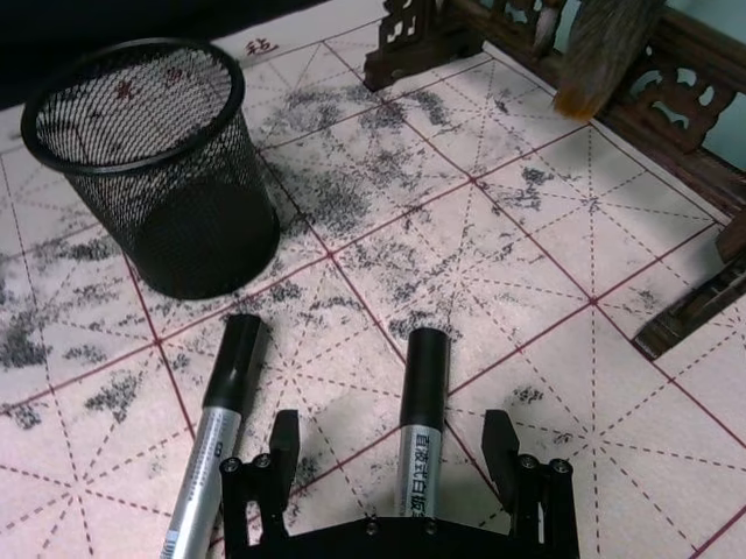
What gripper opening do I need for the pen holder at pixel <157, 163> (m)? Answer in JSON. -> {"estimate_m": 0.083}
